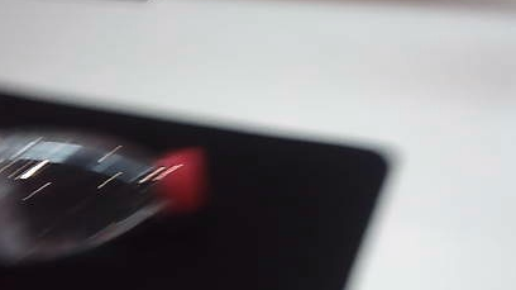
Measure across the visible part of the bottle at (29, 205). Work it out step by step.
Real size ≈ 6.2 cm
Edge pixels: (29, 131), (29, 260)
Size in pixels = 260 - 131 = 129 px
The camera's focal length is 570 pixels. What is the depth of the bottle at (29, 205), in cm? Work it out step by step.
Depth = focal length × real size / size in pixels = 570 × 6.2 / 129 = 27.4 cm
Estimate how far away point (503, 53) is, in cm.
48.8
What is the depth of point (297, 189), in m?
0.338
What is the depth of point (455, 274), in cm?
28.0
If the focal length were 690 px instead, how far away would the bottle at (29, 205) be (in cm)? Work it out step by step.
Depth = focal length × real size / size in pixels = 690 × 6.2 / 129 = 33.2 cm
